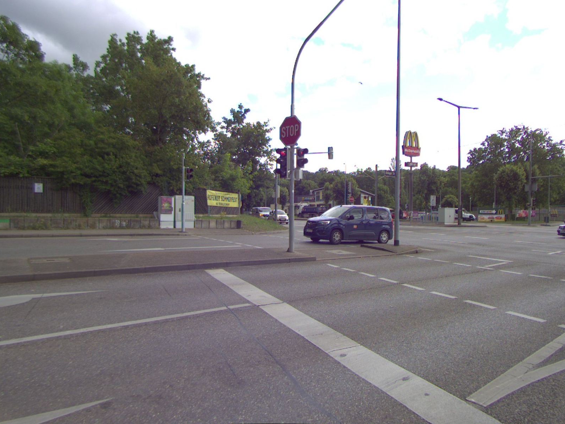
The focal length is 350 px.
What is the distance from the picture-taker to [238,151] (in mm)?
39910

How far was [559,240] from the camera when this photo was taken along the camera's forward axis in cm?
1719

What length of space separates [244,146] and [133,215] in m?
25.3

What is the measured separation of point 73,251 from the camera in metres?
9.91

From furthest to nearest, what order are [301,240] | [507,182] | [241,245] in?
[507,182]
[301,240]
[241,245]

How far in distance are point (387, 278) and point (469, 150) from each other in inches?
2705

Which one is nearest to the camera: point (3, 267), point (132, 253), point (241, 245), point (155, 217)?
point (3, 267)

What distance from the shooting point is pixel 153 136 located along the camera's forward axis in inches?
854

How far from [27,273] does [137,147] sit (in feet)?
54.6

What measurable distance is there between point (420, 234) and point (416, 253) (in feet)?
28.2

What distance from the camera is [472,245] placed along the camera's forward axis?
49.6 ft

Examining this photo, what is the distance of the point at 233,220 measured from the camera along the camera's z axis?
22.0 meters

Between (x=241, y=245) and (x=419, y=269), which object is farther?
(x=241, y=245)

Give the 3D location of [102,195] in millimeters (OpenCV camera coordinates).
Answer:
(-9581, -865, 18330)

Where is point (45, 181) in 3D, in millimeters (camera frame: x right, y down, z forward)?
(-11673, -1439, 16847)

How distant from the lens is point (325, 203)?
76694mm

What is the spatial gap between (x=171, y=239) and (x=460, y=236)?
15.1m

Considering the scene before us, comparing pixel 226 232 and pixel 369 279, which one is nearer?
pixel 369 279

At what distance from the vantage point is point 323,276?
773 cm

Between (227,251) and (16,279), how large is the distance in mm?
5144

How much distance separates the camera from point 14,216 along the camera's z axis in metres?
15.1

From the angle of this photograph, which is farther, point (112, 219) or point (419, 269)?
point (112, 219)

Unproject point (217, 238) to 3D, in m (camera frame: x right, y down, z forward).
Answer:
(-2.86, 1.12, 15.13)
